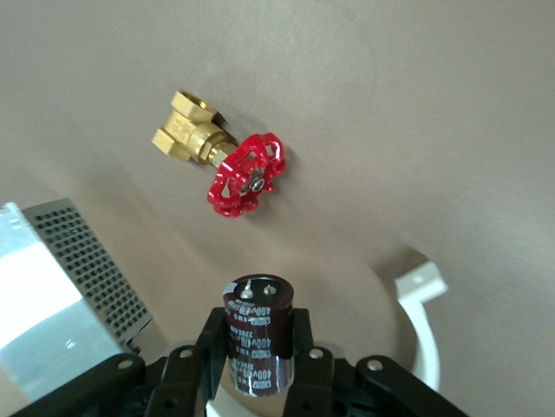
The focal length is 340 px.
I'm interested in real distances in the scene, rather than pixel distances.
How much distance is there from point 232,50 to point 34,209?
0.527 ft

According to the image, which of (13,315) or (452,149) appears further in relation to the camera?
(13,315)

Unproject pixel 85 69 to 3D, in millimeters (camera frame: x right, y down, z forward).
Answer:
(-125, -92, 214)

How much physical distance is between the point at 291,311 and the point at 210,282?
101 mm

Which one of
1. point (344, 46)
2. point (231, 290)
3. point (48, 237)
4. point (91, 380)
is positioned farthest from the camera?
point (48, 237)

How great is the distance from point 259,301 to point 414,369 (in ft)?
0.435

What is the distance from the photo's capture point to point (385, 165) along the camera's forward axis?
0.633 ft

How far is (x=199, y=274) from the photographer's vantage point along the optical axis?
23.3 centimetres

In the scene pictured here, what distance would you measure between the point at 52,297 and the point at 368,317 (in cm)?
20.4

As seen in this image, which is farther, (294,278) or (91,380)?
(294,278)

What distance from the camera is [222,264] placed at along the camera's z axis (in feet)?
0.748

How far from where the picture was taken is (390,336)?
0.217 metres

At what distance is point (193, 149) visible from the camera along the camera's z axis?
186 millimetres

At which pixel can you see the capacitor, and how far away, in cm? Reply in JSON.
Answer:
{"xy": [257, 331], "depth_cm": 13.8}

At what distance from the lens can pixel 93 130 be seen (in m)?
0.223

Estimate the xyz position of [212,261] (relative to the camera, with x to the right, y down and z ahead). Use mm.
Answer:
(-46, 33, 229)

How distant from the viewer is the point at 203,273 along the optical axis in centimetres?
23.3

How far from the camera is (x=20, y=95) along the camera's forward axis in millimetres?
228
